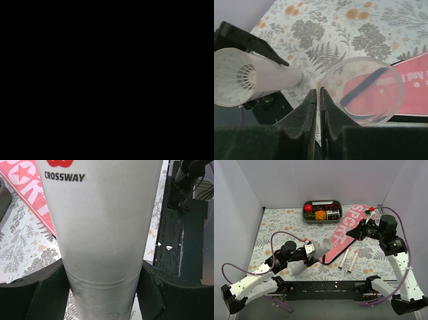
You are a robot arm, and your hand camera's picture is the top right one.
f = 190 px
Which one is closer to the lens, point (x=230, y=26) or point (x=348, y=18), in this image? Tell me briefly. Point (x=230, y=26), I think.
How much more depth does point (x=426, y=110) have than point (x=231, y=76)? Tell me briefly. Point (x=426, y=110) is farther by 15.1 cm.
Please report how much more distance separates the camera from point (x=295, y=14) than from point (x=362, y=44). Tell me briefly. Roughly 18.1 cm.
